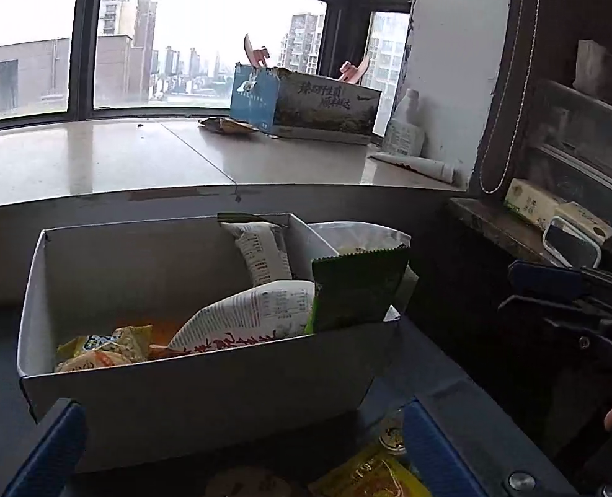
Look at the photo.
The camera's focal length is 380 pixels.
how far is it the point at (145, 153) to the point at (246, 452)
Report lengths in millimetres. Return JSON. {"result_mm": 483}
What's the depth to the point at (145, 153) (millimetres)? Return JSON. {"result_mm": 570}
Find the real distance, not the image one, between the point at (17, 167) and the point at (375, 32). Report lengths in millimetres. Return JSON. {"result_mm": 1007}
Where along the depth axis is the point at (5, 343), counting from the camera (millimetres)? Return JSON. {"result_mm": 313}
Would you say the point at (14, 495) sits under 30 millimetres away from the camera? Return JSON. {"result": false}
